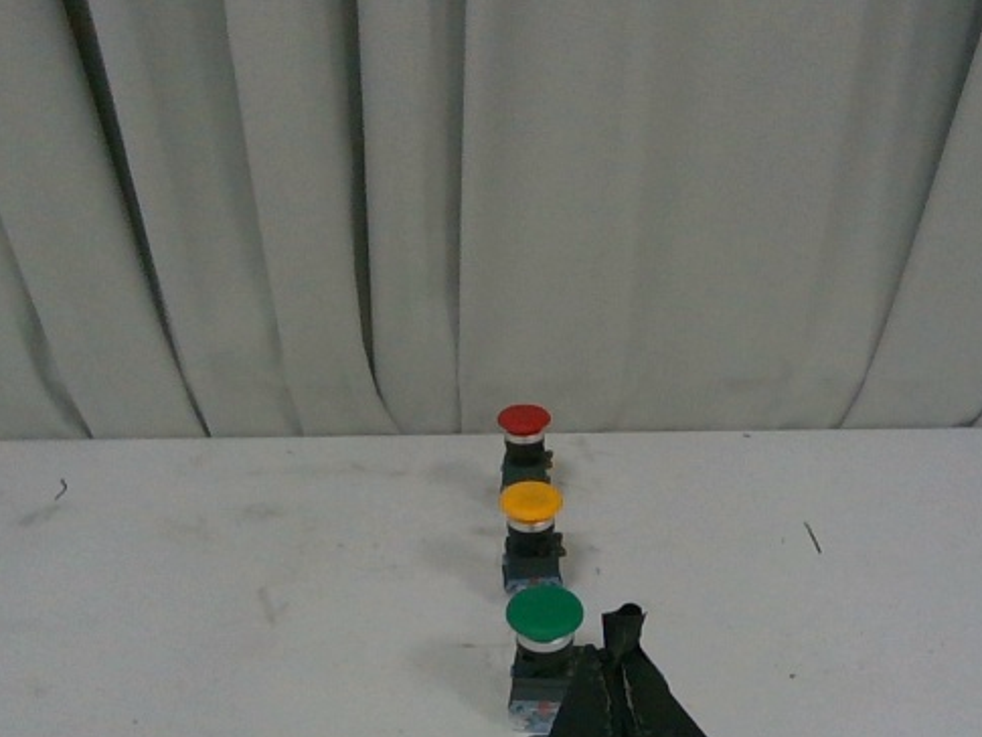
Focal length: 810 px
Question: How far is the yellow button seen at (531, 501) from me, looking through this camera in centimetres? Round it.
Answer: 49cm

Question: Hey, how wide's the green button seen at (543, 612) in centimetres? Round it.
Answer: 4cm

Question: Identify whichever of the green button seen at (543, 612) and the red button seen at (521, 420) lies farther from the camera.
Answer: the red button

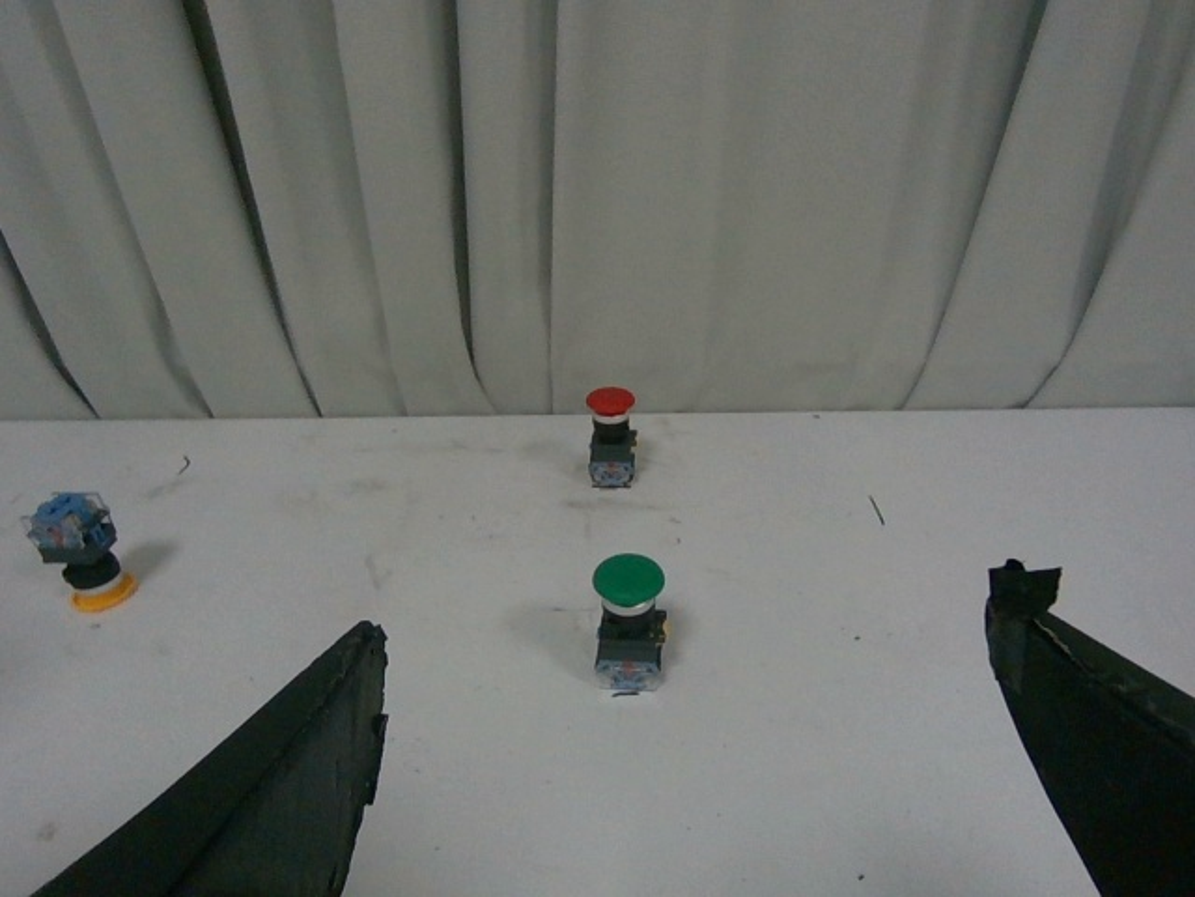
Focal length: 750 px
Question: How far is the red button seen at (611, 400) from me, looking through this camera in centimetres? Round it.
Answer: 58cm

